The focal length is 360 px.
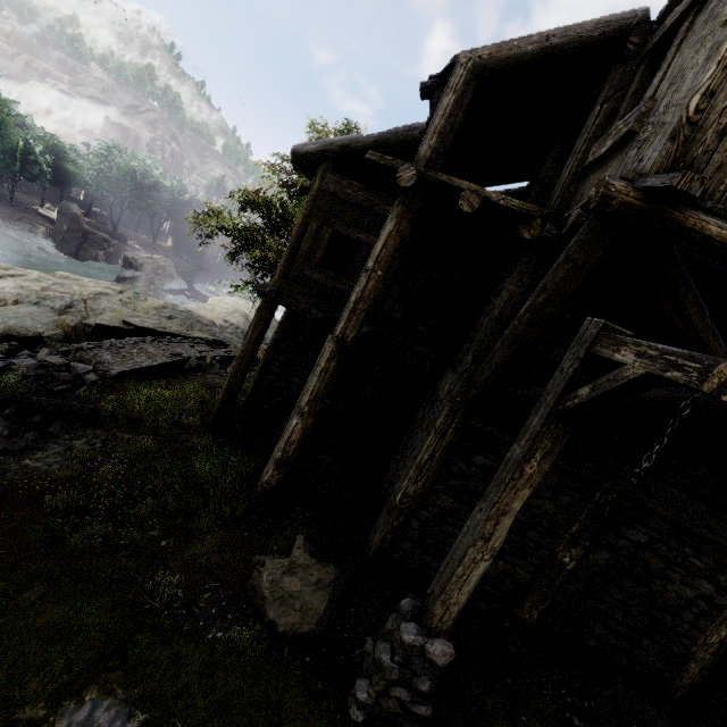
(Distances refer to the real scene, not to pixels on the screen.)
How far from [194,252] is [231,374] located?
67477 mm

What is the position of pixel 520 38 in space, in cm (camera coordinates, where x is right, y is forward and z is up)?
(219, 505, 452)

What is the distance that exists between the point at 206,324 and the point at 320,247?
1633 cm

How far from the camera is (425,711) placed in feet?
12.6

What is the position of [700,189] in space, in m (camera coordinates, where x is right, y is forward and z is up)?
(2.56, 2.76, 1.32)

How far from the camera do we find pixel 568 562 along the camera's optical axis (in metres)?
5.64

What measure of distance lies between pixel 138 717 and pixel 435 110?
790 cm

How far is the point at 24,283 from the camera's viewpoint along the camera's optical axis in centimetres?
1681

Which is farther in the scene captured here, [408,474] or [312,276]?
[312,276]

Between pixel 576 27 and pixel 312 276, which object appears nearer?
pixel 576 27

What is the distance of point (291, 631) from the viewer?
4.57m

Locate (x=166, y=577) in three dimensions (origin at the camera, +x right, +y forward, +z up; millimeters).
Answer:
(-2614, 4820, -2839)

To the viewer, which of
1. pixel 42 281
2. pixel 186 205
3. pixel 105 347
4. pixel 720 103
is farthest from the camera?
pixel 186 205

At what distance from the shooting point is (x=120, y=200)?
1954 inches

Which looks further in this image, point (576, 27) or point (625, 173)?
point (576, 27)

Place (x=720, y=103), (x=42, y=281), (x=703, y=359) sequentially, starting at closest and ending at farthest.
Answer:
1. (x=703, y=359)
2. (x=720, y=103)
3. (x=42, y=281)

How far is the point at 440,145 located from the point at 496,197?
3.83ft

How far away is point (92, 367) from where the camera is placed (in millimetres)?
11336

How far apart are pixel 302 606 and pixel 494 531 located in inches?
116

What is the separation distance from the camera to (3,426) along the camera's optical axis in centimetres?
717

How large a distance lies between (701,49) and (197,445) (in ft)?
31.2

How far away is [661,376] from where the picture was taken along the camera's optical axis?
2.28 m

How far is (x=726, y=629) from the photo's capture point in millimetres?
5402
